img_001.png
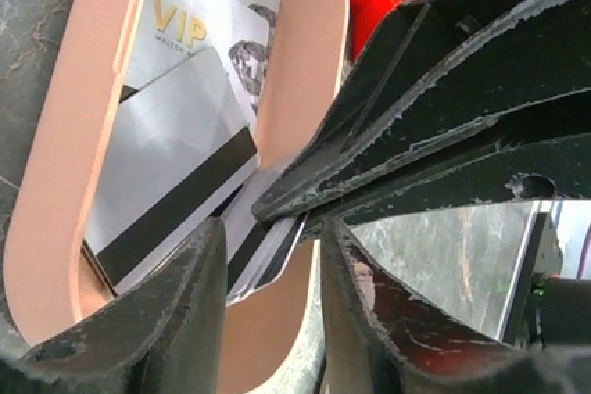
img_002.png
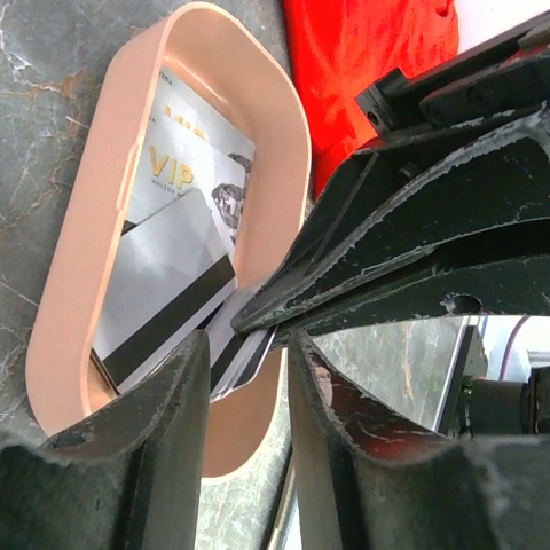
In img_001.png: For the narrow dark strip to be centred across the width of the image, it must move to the right.
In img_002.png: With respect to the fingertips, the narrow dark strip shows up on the left side of the frame.
